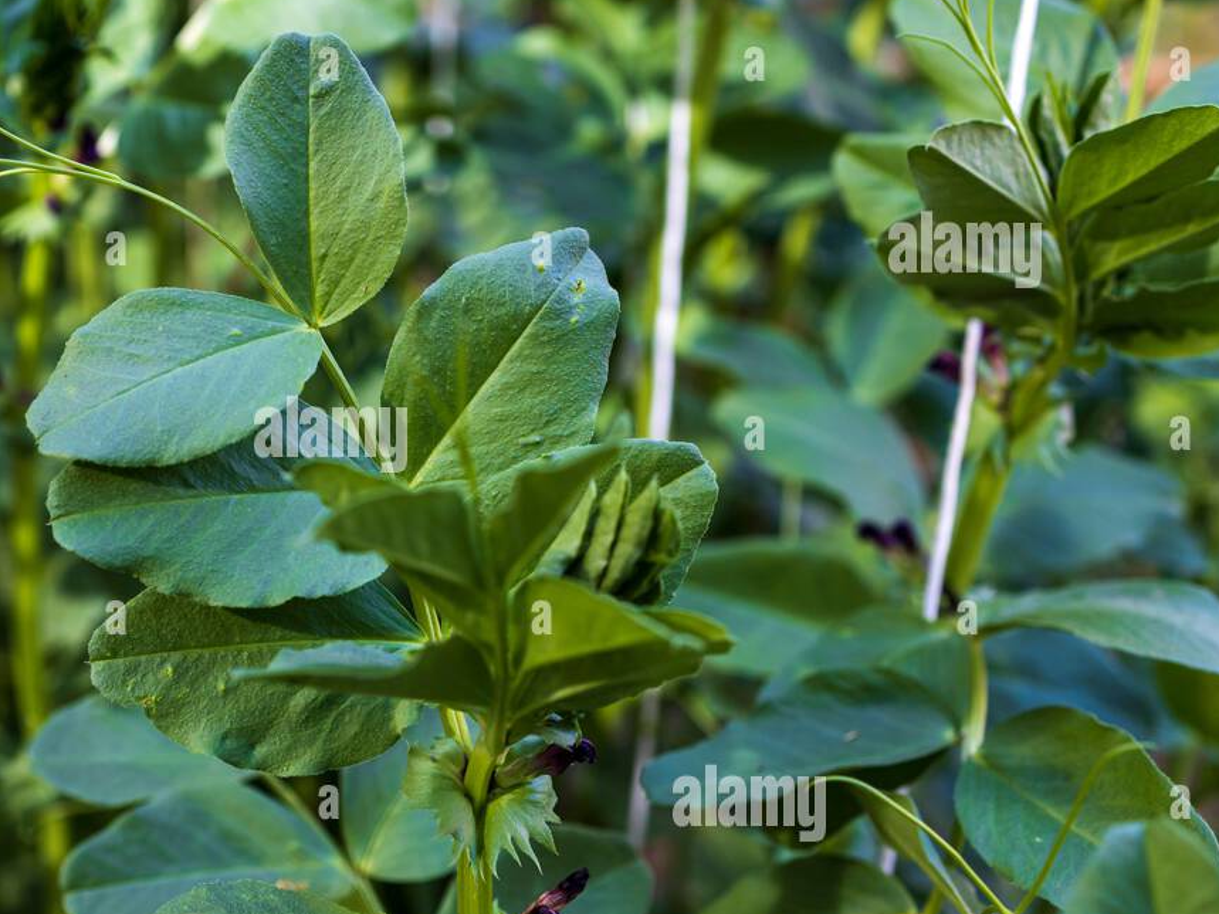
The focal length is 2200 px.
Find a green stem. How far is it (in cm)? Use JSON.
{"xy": [33, 569], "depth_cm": 71.9}
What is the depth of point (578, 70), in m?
0.841
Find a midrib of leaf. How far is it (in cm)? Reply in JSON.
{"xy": [263, 645], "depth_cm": 45.9}
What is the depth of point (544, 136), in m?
0.811
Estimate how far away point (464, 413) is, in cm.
45.6
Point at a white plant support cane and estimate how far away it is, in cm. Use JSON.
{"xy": [670, 290], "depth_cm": 69.3}
